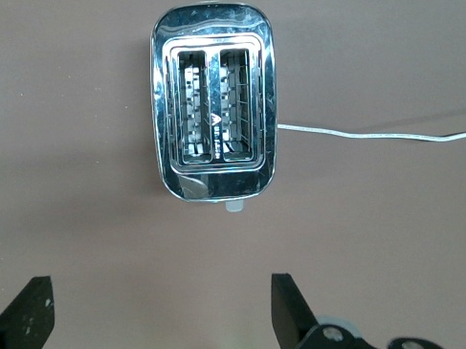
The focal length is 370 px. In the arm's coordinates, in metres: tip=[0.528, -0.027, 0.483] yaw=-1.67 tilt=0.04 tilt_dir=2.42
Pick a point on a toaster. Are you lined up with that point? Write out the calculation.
Toaster: at (211, 102)
Going straight down, the gripper lands at: (181, 158)
Offset right in the picture ≈ 0.039 m
Offset up in the picture ≈ 0.070 m
Picture right, in the arm's axes = (cos(yaw), sin(yaw)) = (cos(-1.67), sin(-1.67)) = (-0.099, -0.995)
Picture up, in the arm's axes = (-sin(yaw), cos(yaw)) = (0.995, -0.099)
Move = offset right · picture right + offset up · picture up = 0.039 · (-0.099, -0.995) + 0.070 · (0.995, -0.099) = (0.066, -0.046) m
New position = tip + move = (0.528, -0.027) + (0.066, -0.046) = (0.594, -0.073) m
Distance to move = √(0.066² + (-0.046)²) = 0.080 m
Lined up (within 0.02 m)? 0.080 ≥ 0.02, so no
